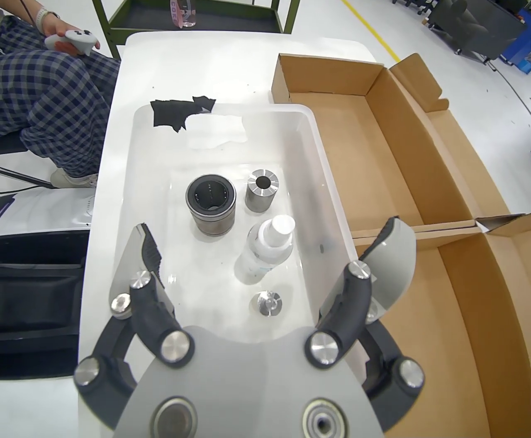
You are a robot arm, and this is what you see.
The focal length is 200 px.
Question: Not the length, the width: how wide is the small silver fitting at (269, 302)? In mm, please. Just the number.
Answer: 25

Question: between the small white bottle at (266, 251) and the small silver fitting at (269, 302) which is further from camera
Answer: small silver fitting

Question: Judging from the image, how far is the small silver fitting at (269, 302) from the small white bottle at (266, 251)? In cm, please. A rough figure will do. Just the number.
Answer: 8

